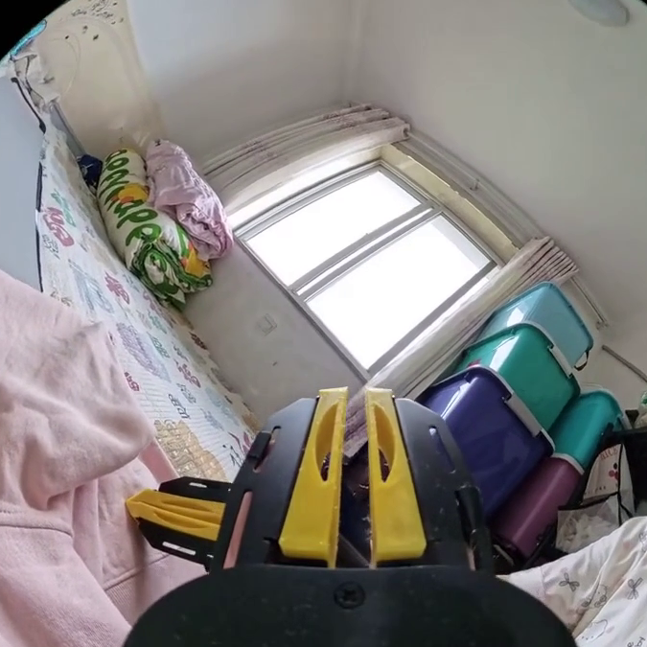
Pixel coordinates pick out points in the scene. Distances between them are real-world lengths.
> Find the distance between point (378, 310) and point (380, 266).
~38.9 centimeters
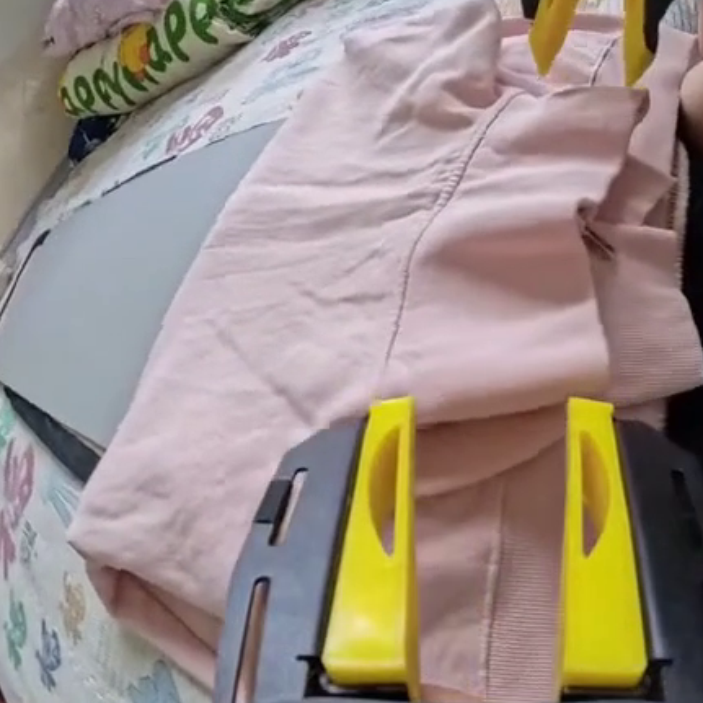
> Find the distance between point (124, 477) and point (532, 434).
~31.6 centimeters
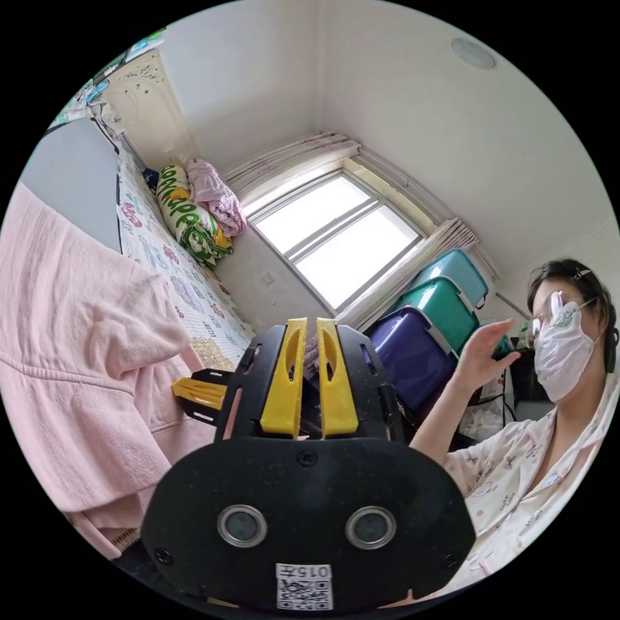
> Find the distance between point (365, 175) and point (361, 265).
~147.3 centimeters
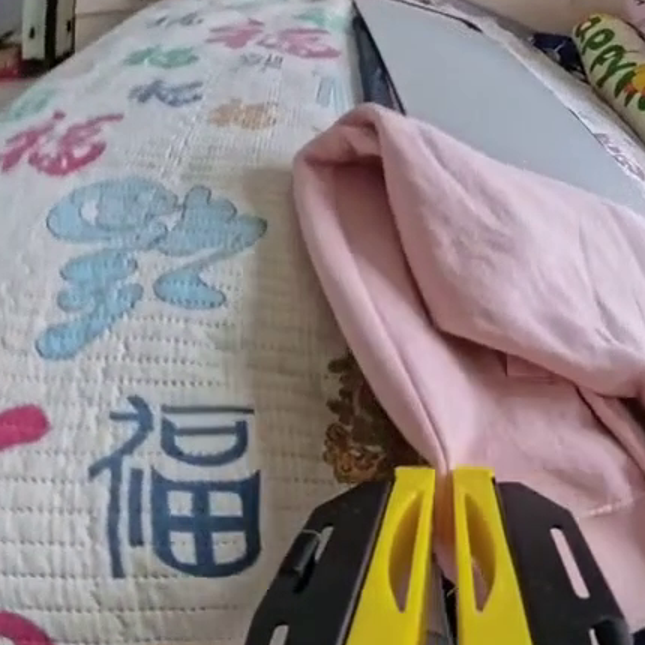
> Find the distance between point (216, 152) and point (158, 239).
~13.4 centimeters
